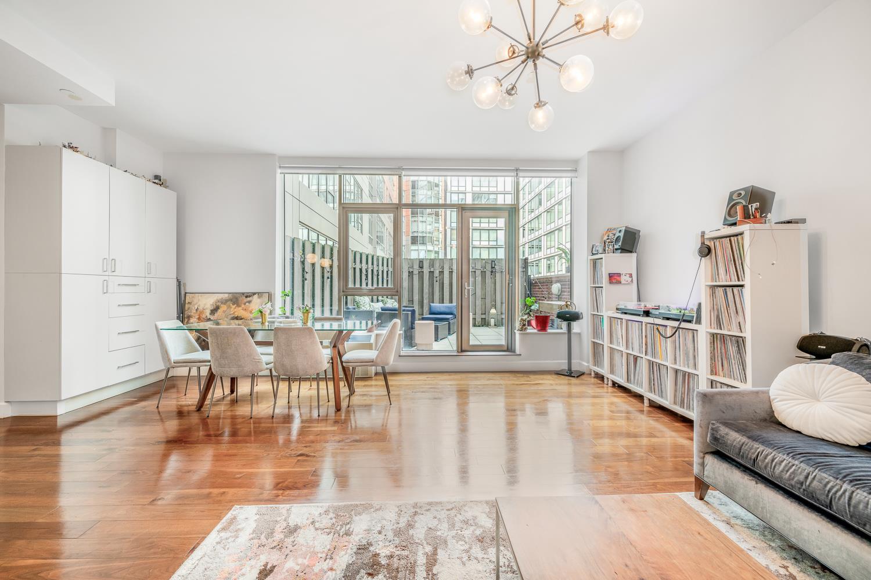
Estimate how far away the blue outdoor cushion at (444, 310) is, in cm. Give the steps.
Opposite edges: (429, 309), (456, 310)
Physical size ≈ 39.6 cm
Size in pixels = √((456 − 429)² + (310 − 309)²) = 27 px
Focal length ≈ 410 px
Distance = focal length × physical size / size in pixels = 410 × 39.6 / 27 = 601.3 cm
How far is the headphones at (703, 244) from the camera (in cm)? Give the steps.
Opposite edges: (705, 232), (700, 258)
Physical size ≈ 20.3 cm
Size in pixels = √((705 − 700)² + (258 − 232)²) = 26 px
Distance = focal length × physical size / size in pixels = 410 × 20.3 / 26 = 320.1 cm
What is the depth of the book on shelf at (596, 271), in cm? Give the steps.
Opposite edges: (597, 258), (596, 285)
Physical size ≈ 34.3 cm
Size in pixels = √((597 − 596)² + (285 − 258)²) = 27 px
Distance = focal length × physical size / size in pixels = 410 × 34.3 / 27 = 520.9 cm
